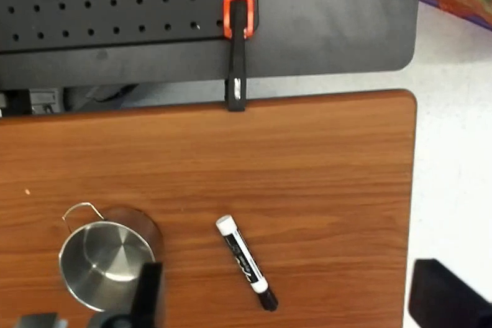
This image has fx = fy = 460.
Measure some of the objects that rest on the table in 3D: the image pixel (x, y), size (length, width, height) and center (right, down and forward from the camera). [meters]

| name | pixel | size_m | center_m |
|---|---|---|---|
| black and white marker | [226, 225] | [0.122, 0.019, 0.016] | [0.003, 0.111, 0.499] |

